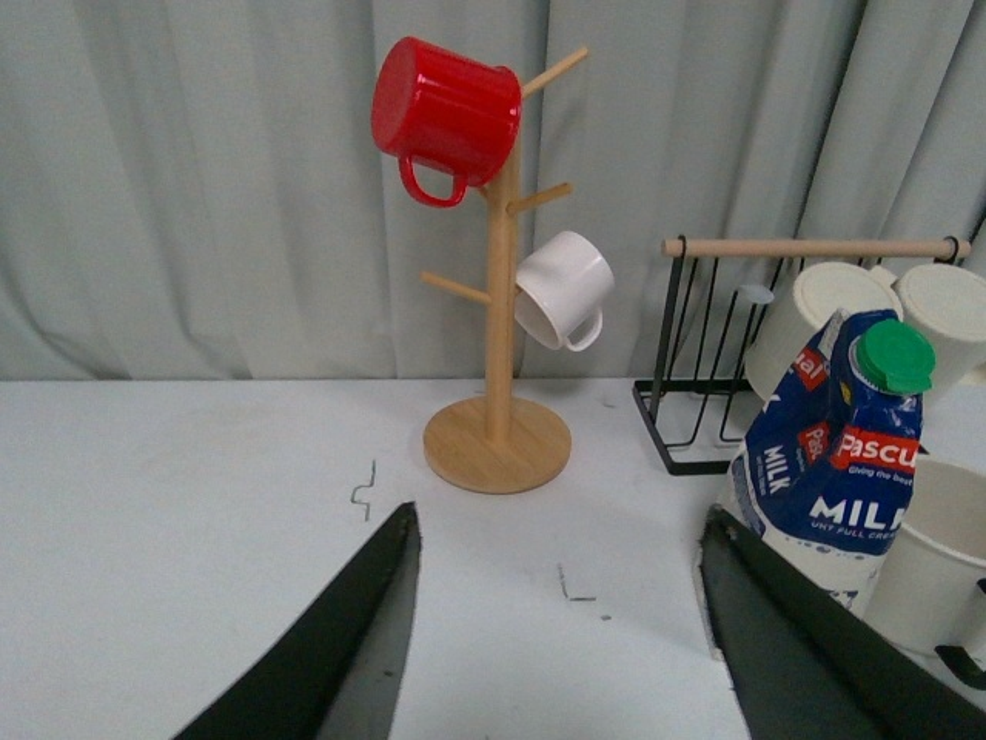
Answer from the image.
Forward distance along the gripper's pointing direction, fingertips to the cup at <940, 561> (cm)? Approximately 15.4 centimetres
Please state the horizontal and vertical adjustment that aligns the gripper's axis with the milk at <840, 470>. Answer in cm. Right: 14.2 centimetres, down: 9.8 centimetres
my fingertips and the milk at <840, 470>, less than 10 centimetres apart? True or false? False
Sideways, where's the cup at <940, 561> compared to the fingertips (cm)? Right: 22.9 centimetres
